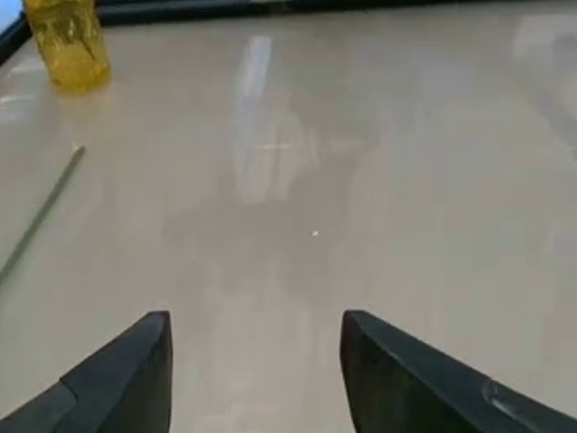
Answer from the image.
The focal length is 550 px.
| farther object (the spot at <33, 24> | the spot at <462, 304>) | The spot at <33, 24>. |
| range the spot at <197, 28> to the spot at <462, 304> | 47 centimeters. |
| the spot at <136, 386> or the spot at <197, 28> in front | The spot at <136, 386>. |
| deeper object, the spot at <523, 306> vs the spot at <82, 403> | The spot at <523, 306>. |
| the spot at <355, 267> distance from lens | 33 centimeters. |
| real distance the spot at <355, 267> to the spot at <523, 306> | 9 centimeters. |
